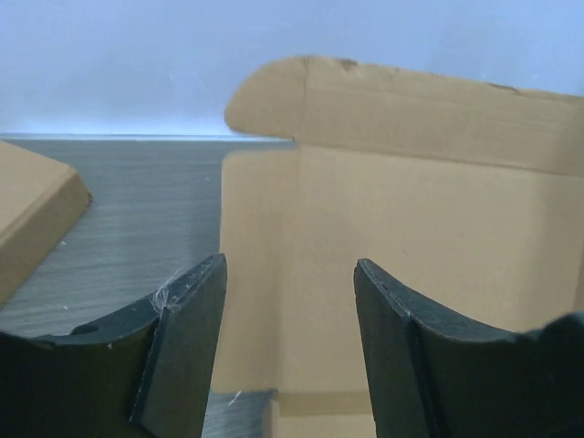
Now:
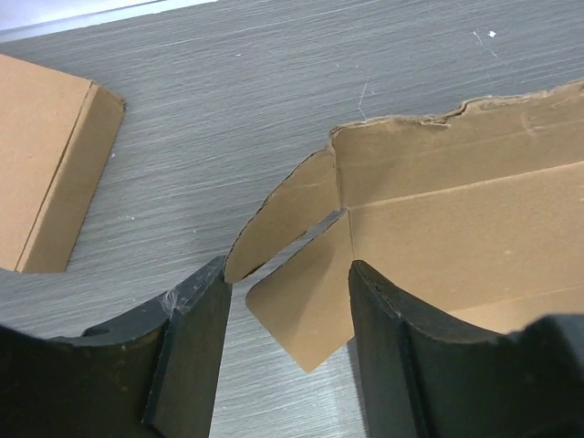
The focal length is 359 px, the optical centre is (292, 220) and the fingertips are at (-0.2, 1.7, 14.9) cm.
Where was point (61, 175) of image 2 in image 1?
[7, 239]
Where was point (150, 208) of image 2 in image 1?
[89, 298]
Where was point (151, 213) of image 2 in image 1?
[89, 304]
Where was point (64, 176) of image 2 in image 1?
[9, 241]
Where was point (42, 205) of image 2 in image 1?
out of view
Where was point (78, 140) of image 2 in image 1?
[39, 211]
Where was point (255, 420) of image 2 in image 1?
out of view
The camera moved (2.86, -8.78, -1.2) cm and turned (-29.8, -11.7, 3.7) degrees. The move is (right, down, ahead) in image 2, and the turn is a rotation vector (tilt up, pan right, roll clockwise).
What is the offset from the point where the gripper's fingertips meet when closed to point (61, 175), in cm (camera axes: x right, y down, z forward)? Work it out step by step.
Match in image 1: (7, 239)
Lens distortion: small
Without the rotation = (7, 239) rotated by (29.8, 11.7, -3.7) degrees = (87, 66)
Disparity in y = 66 - 175 = -109 px
Pixels from centre = 66 - 220 = -154 px
Depth = (focal length × move down - pixels from centre × move ahead) / disparity = (359 × (-8.78) - (-154) × (-1.2)) / (-109) = (-3152.02 - 184.8) / (-109) = -3336.82 / (-109) = 30.6 cm
Right of the camera ≈ -20.0 cm
Down from the camera ≈ -3.9 cm
From the fingertips = (right, down, depth) - fingertips = (-20.0, -3.9, 30.6) - (-0.2, 1.7, 14.9) = (-19.8, -5.6, 15.7) cm
Between the fingers? no
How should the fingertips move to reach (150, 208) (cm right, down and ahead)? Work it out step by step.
Match in image 1: (89, 298)
Lens distortion: small
Without the rotation = (89, 298) rotated by (29.8, 11.7, -3.7) degrees = (174, 118)
Disparity in y = 118 - 208 = -90 px
Pixels from centre = 118 - 220 = -102 px
Depth = (focal length × move down - pixels from centre × move ahead) / disparity = (359 × (-8.78) - (-102) × (-1.2)) / (-90) = (-3152.02 - 122.4) / (-90) = -3274.42 / (-90) = 36.4 cm
Right of the camera = (x - centre x) × depth / focal length = (150 - 292) × 36.4 / 359 = -14.4 cm
Down from the camera = (y - centre y) × depth / focal length = (208 - 220) × 36.4 / 359 = -1.2 cm
From the fingertips = (right, down, depth) - fingertips = (-14.4, -1.2, 36.4) - (-0.2, 1.7, 14.9) = (-14.2, -2.9, 21.5) cm
Between the fingers? no
